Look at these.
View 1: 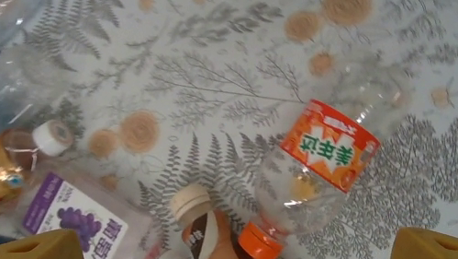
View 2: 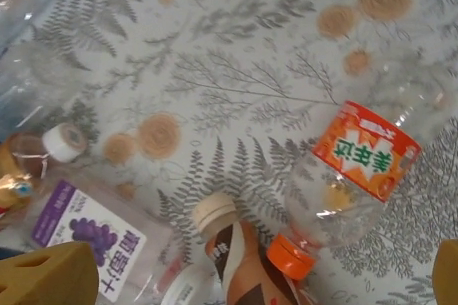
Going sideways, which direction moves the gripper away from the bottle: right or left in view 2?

Left

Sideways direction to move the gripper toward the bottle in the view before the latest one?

Right

